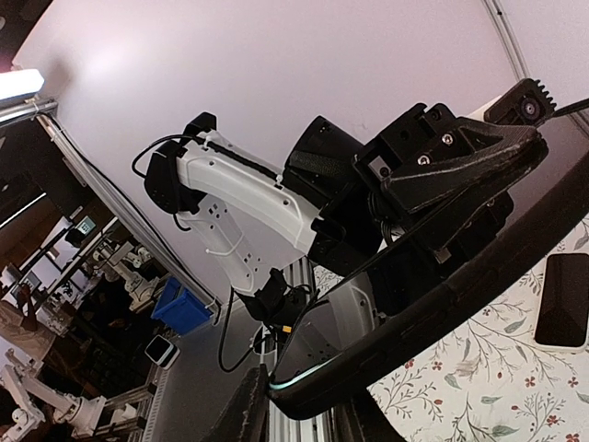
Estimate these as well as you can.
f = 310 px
please estimate depth for the spot at <175, 49>
A) 90.7 cm B) 56.8 cm C) 35.5 cm
-> B
please estimate depth for the spot at <322, 424>
A) 19.5 cm B) 39.3 cm
-> B
please estimate depth for the spot at <437, 308>
A) 6.6 cm B) 9.6 cm C) 4.5 cm D) 3.1 cm
-> A
please estimate depth for the spot at <509, 319>
A) 73.3 cm B) 34.1 cm
-> B
